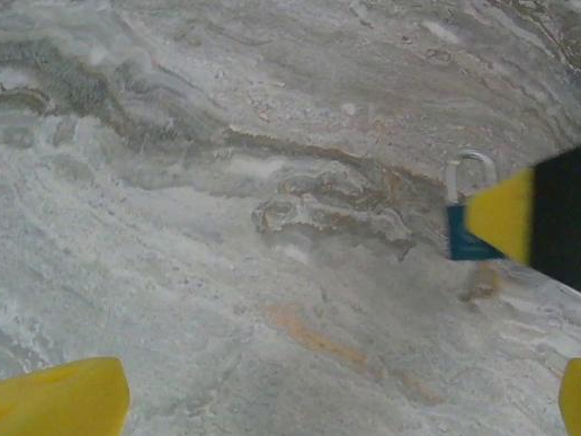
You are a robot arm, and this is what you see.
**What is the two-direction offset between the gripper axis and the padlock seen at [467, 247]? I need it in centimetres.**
right by 5.4 cm, down by 2.3 cm

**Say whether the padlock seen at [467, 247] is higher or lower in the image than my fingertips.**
higher

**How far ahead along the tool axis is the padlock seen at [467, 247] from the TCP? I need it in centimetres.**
9.9 cm

